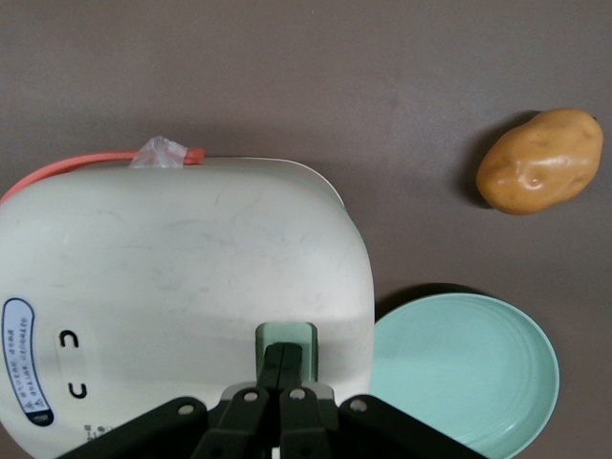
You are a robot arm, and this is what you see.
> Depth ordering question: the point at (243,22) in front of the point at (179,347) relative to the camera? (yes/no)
no
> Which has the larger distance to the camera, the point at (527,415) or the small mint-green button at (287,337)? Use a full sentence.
Of the point at (527,415) and the small mint-green button at (287,337), the one farther from the camera is the point at (527,415).
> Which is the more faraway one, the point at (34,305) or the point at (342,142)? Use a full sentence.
Checking the point at (34,305) against the point at (342,142), the farther from the camera turns out to be the point at (342,142).
